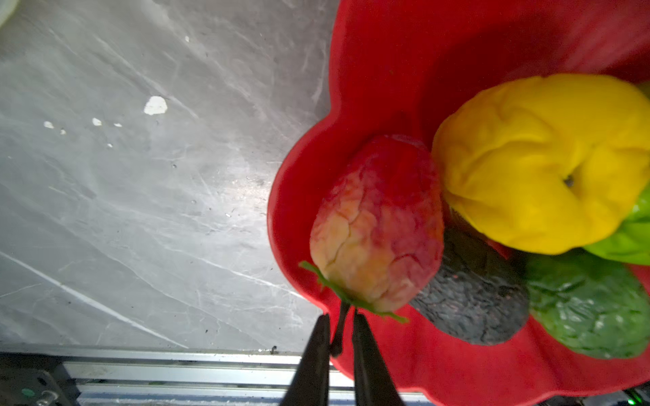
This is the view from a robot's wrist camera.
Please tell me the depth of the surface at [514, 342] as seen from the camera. Around 6.3 inches
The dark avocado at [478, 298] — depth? Around 4.2 inches
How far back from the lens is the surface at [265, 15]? Around 4.2 inches
